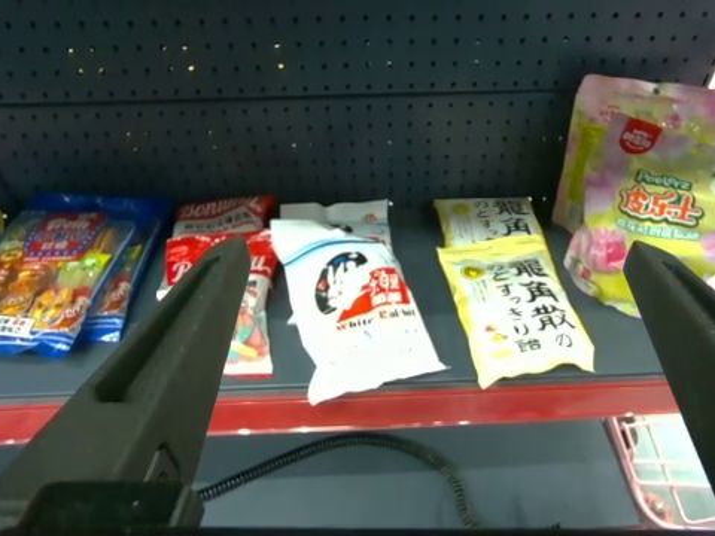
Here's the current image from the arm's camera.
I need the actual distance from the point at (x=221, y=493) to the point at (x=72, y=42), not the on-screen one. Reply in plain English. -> The direct distance between the point at (x=221, y=493) and the point at (x=72, y=42) works out to 62.3 centimetres.
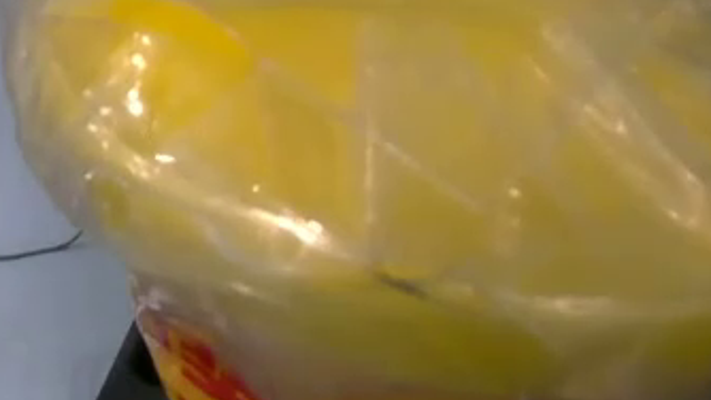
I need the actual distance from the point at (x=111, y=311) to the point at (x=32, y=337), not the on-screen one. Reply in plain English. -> The direct distance between the point at (x=111, y=311) and the point at (x=32, y=337) works out to 13.3 centimetres.
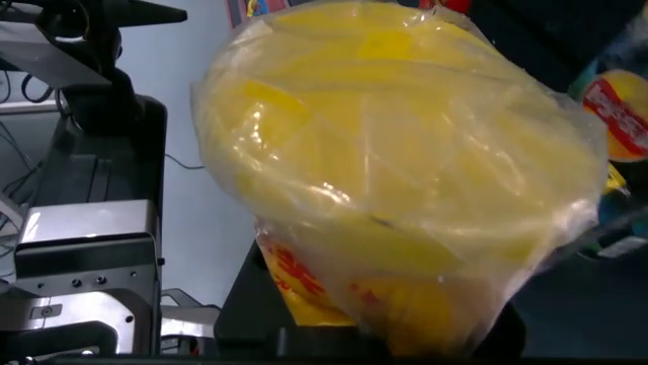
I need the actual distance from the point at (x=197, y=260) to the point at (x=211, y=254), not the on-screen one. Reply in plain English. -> The direct distance between the point at (x=197, y=260) and the point at (x=211, y=254) works out to 4.6 centimetres.
